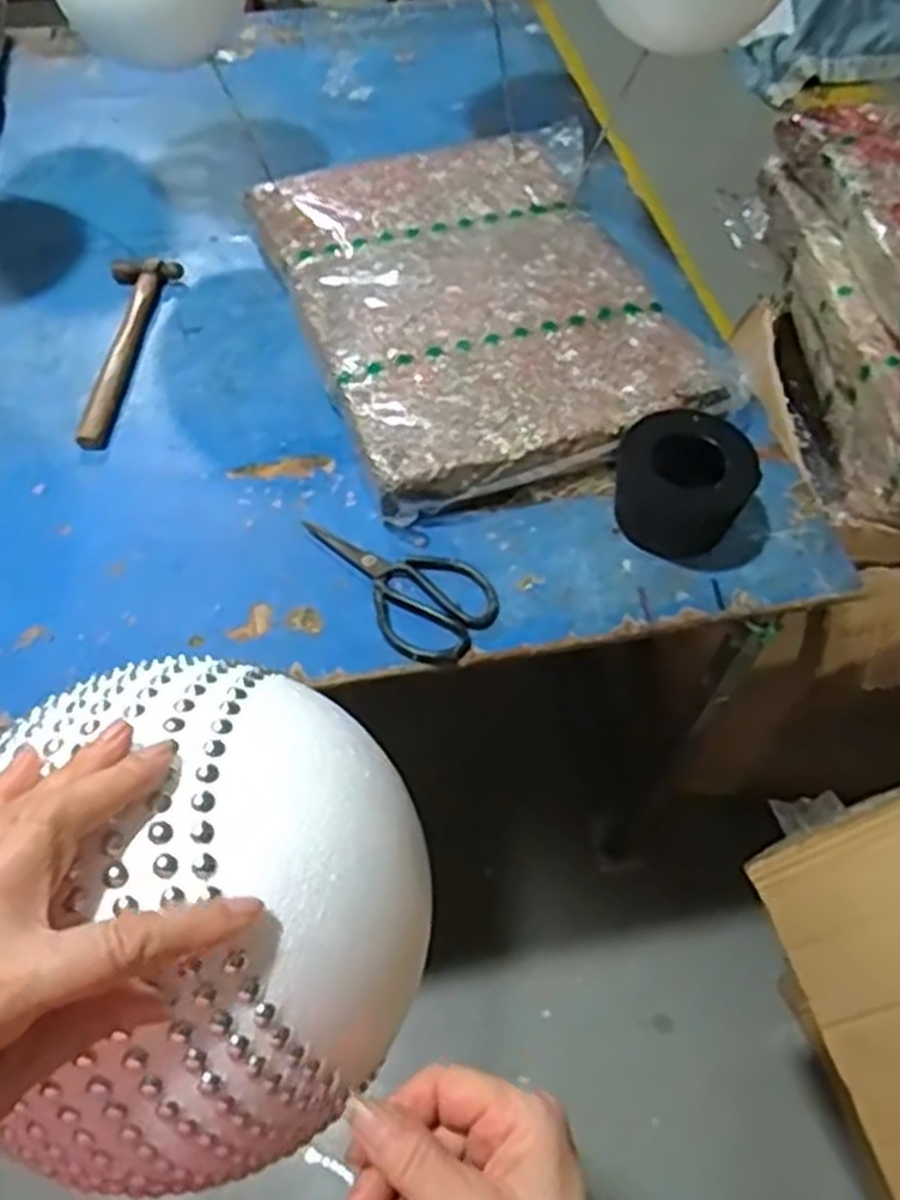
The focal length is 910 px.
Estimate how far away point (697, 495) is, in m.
0.754
